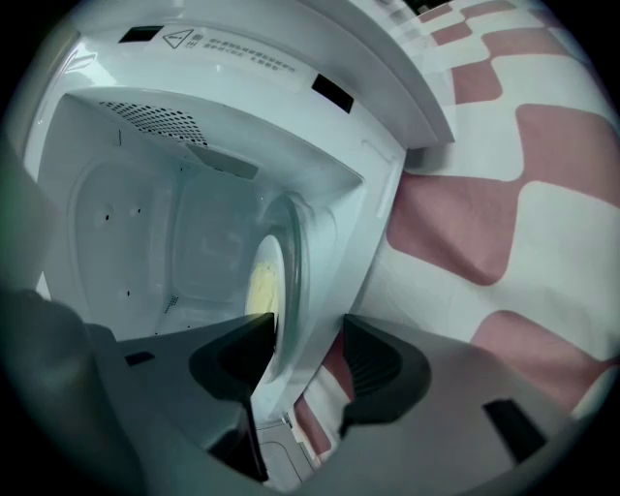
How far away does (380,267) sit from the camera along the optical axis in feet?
0.358

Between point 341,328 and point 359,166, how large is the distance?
0.135 m

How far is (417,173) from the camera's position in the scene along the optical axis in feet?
0.302

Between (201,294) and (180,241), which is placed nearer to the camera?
(180,241)

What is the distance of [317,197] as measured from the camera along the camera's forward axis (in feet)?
0.385

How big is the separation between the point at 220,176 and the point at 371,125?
0.269 meters

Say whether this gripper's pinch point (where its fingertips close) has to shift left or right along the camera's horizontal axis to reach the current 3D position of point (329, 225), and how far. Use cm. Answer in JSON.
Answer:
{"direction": "right", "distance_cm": 2.0}

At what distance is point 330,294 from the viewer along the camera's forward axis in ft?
0.289

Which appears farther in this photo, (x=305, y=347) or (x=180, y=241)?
(x=180, y=241)

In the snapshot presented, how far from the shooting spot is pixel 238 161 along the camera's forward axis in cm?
11.6

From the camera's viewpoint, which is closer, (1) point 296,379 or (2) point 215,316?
(1) point 296,379

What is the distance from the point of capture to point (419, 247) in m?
0.085

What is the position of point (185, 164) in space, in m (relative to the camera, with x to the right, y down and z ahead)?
(-0.210, -0.135, 0.182)

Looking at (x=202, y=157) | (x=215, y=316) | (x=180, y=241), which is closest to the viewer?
(x=202, y=157)

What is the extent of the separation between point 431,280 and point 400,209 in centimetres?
5.6

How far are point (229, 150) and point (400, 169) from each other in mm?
124

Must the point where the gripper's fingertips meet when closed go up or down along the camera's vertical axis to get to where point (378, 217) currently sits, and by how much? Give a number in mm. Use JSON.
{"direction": "up", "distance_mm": 70}

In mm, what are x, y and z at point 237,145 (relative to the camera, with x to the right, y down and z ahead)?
(-48, -65, 80)

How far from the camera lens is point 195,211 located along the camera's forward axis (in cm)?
23.4

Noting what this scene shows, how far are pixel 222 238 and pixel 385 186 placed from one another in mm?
301

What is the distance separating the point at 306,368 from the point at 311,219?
5.05 inches

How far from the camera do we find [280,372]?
11.0 centimetres

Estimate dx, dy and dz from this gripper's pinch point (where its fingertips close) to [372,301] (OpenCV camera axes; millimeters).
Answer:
(56, -7, 1)

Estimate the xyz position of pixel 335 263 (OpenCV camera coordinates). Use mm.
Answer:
(15, 11, 86)

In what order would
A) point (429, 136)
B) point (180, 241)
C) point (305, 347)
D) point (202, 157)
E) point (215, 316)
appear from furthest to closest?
point (215, 316)
point (180, 241)
point (202, 157)
point (305, 347)
point (429, 136)

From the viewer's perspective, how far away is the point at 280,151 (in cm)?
7.6

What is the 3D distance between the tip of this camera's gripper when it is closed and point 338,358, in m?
0.061
